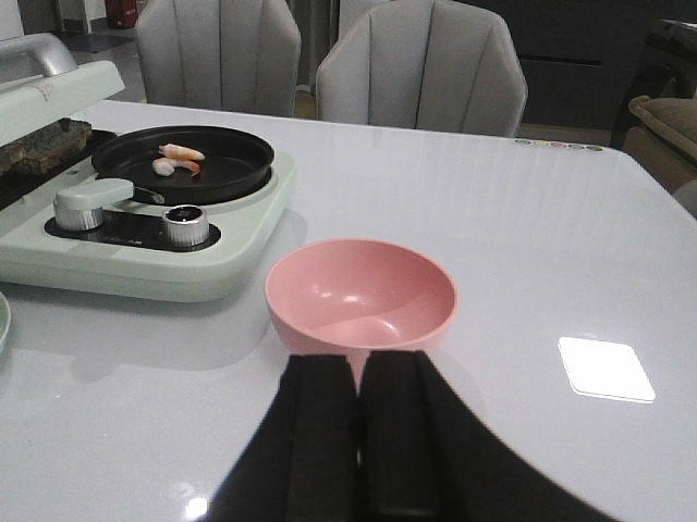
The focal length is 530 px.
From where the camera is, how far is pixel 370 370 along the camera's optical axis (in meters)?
0.11

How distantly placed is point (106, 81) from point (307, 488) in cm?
54.7

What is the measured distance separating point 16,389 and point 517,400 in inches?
12.85

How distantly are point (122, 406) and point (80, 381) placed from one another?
4.0 centimetres

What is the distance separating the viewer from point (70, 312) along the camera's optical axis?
413mm

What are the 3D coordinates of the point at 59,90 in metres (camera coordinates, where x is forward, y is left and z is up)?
(0.460, 0.243, 0.134)

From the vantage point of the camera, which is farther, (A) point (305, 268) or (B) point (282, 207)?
(B) point (282, 207)

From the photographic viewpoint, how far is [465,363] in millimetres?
393

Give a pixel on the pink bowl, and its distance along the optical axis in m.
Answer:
[361, 294], 0.438 m

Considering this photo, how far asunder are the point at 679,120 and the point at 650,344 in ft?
3.92

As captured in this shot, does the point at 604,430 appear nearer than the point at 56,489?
No

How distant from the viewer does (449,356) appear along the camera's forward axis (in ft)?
1.31

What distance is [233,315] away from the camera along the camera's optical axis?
424 mm

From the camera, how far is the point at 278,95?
1.69 m

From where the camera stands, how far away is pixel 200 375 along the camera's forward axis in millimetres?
366

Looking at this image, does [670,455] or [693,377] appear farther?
[693,377]

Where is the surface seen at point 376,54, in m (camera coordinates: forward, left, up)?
(1.273, -0.072, 0.458)

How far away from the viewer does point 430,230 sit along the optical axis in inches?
22.65
